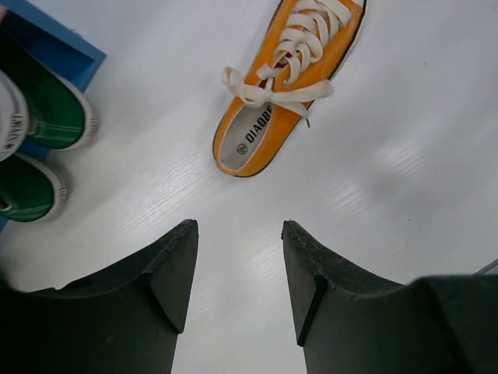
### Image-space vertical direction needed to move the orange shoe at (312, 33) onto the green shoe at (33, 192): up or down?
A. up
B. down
B.

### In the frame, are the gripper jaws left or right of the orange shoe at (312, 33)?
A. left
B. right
A.

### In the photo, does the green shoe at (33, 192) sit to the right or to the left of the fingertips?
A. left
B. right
A.

